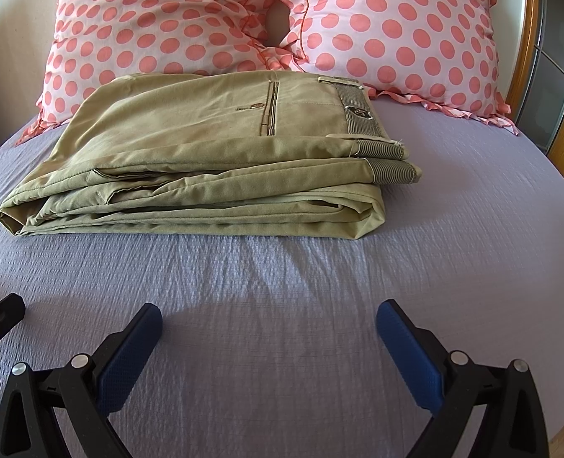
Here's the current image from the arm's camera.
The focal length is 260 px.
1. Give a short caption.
Gripper facing a folded garment on a bed
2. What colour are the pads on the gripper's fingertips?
The fingertip pads are blue.
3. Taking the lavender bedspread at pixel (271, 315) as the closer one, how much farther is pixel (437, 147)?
11.7 cm
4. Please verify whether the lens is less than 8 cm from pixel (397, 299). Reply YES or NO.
NO
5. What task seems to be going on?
The robot or gripper seems to be folding or handling clothing on a bed.
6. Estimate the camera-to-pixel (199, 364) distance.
9.6 cm
